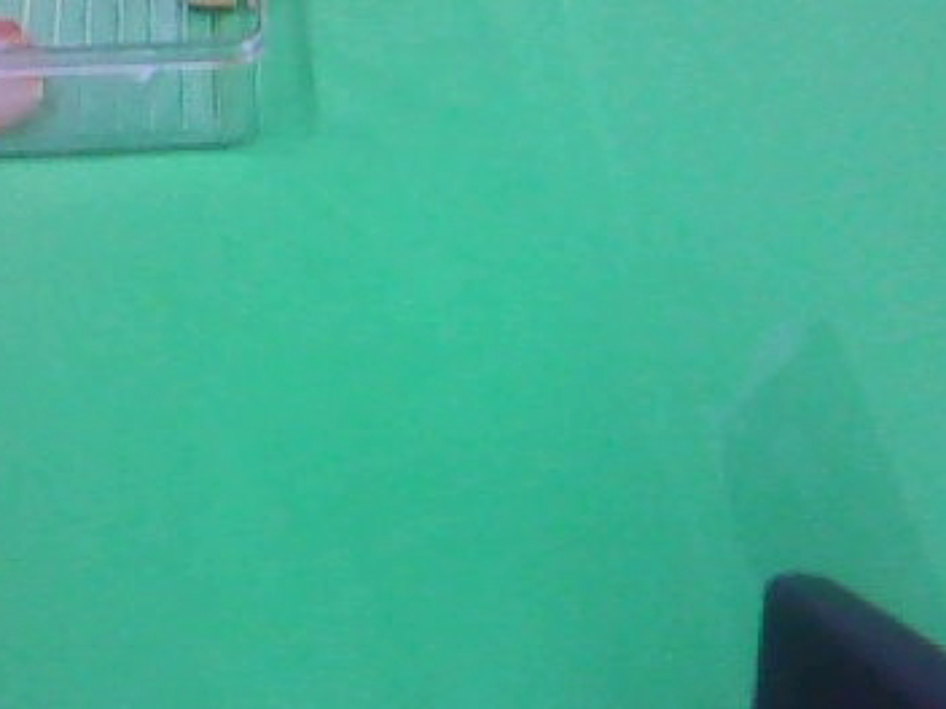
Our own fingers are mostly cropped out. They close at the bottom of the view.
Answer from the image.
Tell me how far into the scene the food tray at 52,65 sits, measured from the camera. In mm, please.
Approximately 398 millimetres
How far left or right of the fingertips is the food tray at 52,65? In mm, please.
69 millimetres to the left
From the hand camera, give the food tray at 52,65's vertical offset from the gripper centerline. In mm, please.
6 millimetres up
